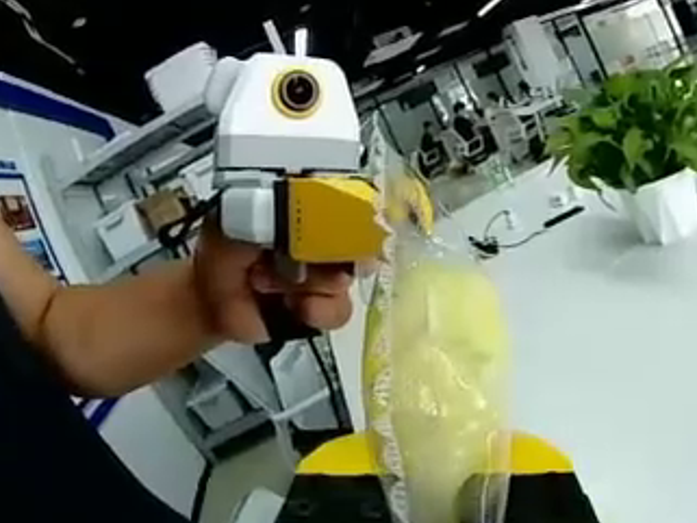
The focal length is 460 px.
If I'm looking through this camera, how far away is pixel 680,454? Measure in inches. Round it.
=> Around 13 in
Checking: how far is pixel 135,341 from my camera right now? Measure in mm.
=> Around 355 mm
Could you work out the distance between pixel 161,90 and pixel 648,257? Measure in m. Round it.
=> Around 2.56 m
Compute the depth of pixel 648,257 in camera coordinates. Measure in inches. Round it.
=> Around 27 in
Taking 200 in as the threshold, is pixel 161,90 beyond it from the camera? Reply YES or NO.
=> NO
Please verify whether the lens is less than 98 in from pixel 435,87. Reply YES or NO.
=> NO
